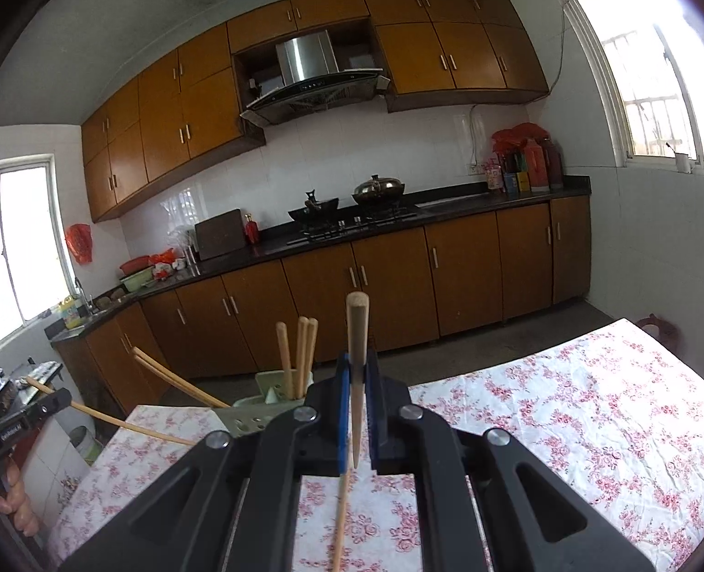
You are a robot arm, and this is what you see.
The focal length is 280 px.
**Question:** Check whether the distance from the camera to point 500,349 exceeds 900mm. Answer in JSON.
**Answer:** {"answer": true}

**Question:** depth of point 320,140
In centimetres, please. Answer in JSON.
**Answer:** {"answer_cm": 174.8}

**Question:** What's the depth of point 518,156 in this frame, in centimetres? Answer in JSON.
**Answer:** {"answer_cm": 155.2}

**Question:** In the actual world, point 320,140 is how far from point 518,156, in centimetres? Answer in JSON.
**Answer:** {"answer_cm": 138.2}

